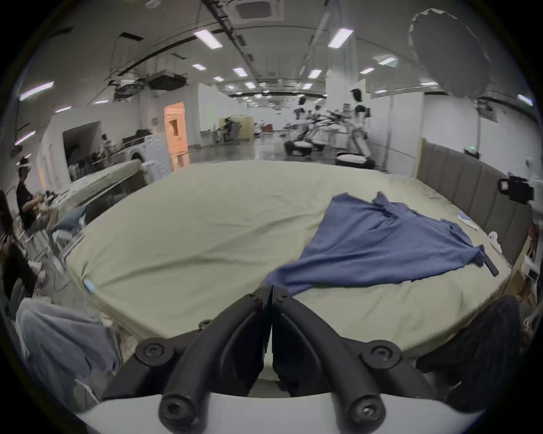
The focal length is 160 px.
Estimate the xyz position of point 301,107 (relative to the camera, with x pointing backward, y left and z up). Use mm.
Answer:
(-3131, -701, 2568)

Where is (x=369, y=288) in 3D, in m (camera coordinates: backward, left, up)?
(-0.236, -0.175, -0.126)

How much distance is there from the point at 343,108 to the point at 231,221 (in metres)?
6.25

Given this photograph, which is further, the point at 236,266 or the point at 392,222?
the point at 392,222

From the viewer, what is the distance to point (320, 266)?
276 millimetres

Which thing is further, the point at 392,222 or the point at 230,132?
the point at 230,132

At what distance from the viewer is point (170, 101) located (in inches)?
194.83

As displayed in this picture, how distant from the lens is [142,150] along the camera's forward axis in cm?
175.5

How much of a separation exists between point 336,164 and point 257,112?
6.11 meters

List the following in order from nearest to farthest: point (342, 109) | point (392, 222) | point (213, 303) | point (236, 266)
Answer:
point (213, 303) → point (236, 266) → point (392, 222) → point (342, 109)

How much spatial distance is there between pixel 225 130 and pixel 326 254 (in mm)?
7313

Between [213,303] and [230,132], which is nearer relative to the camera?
[213,303]

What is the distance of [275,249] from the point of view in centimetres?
33.3

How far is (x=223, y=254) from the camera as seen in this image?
0.32 meters

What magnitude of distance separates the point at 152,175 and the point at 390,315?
2.72 m

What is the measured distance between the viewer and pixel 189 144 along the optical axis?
6092mm

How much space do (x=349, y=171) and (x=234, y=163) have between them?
0.81 meters

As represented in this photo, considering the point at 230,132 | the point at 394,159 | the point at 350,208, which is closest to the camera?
the point at 350,208

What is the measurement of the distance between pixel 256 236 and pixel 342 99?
20.892 ft

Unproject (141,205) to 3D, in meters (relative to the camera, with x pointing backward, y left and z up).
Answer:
(-0.540, 0.560, 0.053)

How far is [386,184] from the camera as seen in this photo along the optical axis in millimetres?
775

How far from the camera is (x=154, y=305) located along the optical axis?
0.655 feet

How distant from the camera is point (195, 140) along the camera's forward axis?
6.00m
